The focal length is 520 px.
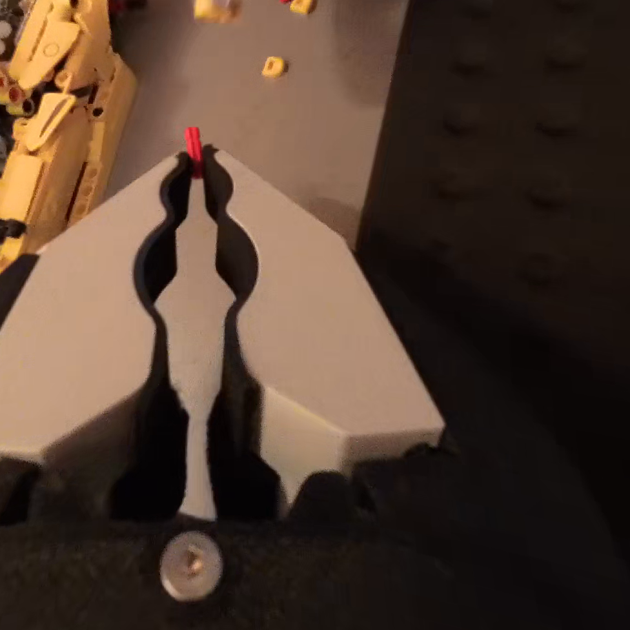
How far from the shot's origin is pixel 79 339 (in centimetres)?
7.5

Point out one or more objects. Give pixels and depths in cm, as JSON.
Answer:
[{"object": "flat grey table", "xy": [315, 107], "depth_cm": 18.9}]

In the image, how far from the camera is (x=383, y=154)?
16.8 cm

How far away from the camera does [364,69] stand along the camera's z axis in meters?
0.188

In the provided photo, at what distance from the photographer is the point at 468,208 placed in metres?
0.151

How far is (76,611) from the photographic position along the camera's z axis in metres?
0.050

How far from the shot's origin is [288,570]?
5.6 cm

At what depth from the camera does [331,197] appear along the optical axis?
0.594 ft

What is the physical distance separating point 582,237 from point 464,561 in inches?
4.08

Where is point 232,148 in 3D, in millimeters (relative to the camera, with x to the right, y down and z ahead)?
(-32, -66, 191)

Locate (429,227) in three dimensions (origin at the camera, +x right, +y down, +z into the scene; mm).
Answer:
(31, -27, 154)

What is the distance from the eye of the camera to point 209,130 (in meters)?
0.195
